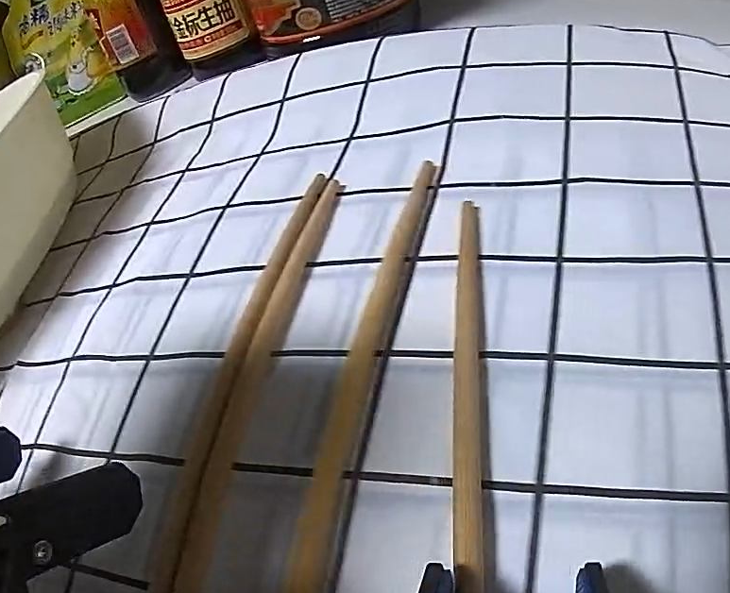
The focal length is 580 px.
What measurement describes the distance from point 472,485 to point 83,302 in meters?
0.203

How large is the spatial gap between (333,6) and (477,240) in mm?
200

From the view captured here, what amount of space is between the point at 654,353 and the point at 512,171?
95mm

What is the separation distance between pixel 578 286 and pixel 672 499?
0.237ft

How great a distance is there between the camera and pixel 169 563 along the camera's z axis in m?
0.146

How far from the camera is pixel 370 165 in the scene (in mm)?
241

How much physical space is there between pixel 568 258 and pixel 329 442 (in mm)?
92

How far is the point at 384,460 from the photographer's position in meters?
0.146

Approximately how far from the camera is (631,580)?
0.346 ft

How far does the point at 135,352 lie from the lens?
0.692ft

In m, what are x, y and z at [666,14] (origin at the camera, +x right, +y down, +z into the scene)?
(0.168, -0.191, 0.302)

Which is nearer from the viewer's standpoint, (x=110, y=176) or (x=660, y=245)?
(x=660, y=245)

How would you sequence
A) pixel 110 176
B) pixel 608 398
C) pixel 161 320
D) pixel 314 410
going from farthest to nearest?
pixel 110 176, pixel 161 320, pixel 314 410, pixel 608 398

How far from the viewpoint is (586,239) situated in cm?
17.8

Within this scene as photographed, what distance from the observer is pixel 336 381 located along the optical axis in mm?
169

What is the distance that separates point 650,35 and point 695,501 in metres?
0.228

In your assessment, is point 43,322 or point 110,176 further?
point 110,176

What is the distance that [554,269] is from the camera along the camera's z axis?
0.567 ft

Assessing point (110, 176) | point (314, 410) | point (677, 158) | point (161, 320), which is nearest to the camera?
point (314, 410)

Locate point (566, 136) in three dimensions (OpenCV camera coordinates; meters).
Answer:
(0.074, -0.066, 0.213)

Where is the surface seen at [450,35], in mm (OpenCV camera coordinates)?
(34, -134, 272)

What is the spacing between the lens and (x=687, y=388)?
13.2 cm

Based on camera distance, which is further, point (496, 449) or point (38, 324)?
point (38, 324)
